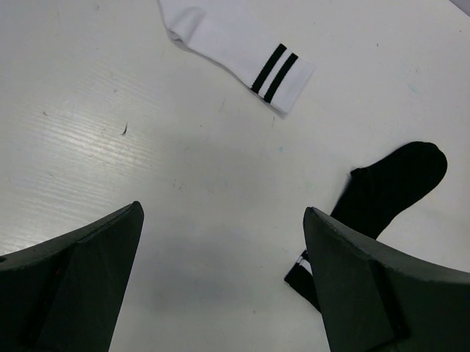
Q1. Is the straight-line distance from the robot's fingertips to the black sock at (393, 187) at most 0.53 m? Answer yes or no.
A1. Yes

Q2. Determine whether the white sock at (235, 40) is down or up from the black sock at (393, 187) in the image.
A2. Up

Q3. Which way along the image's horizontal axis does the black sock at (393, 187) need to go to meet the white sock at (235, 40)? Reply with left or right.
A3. Left

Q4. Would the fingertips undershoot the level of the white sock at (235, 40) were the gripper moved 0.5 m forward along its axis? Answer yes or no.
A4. No

